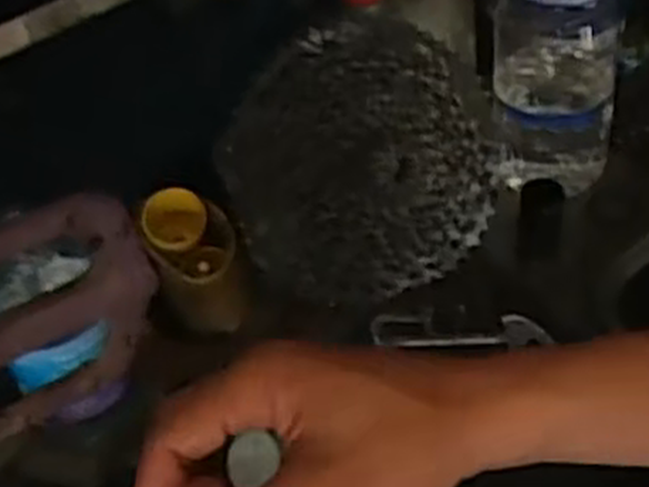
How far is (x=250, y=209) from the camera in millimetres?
704

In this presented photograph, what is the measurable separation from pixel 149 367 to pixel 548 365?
38.6 cm

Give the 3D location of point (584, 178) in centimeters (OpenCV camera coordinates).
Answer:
(20.5, -5.1, 81.1)

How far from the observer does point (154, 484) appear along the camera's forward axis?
382 mm

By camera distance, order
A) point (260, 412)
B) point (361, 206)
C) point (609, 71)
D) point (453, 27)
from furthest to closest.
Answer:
point (453, 27)
point (609, 71)
point (361, 206)
point (260, 412)

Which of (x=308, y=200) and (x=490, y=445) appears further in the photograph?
(x=308, y=200)

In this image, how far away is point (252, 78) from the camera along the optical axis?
2.249 feet

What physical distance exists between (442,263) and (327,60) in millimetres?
168

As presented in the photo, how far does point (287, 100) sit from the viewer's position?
694 millimetres

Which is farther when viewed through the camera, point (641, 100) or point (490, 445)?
point (641, 100)

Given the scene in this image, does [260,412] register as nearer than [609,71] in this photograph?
Yes

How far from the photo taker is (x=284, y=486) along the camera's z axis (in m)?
0.362

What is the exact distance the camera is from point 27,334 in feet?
1.322

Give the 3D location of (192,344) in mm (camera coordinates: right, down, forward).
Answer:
(-91, 70, 732)

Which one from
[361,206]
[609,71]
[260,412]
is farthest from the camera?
[609,71]

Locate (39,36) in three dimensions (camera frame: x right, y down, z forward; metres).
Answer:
(-0.154, -0.112, 0.575)

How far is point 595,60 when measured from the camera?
2.682 feet

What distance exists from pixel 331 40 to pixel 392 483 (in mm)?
405

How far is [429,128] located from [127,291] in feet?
1.133

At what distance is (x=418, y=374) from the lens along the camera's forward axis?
380 millimetres

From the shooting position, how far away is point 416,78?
0.720 metres

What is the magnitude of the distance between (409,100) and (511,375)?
361 mm

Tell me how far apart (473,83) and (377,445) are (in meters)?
0.439
